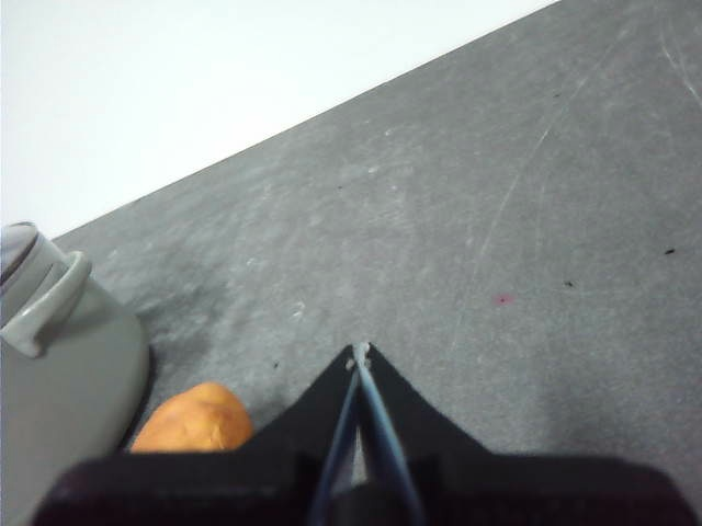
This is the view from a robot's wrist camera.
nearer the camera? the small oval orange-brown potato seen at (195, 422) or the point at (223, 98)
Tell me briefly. the small oval orange-brown potato seen at (195, 422)
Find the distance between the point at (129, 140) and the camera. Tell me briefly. Depth: 81.1cm.
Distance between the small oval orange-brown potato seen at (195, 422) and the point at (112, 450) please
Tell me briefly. Somewhere around 14.7cm.
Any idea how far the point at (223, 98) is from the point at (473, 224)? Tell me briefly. Around 54.5cm.
